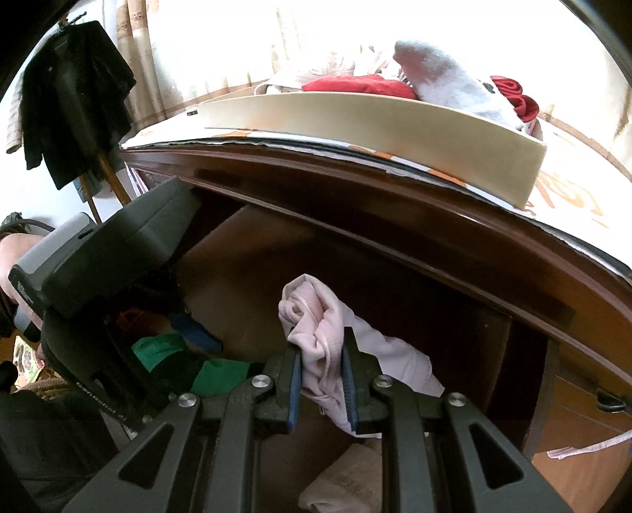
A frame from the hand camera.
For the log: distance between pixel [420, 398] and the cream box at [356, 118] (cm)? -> 11.9
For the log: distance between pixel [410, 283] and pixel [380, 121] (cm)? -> 17.2
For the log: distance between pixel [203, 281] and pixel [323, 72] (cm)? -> 35.4
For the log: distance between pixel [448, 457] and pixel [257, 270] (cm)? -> 24.6
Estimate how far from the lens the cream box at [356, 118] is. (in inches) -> 3.8
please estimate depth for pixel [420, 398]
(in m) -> 0.069
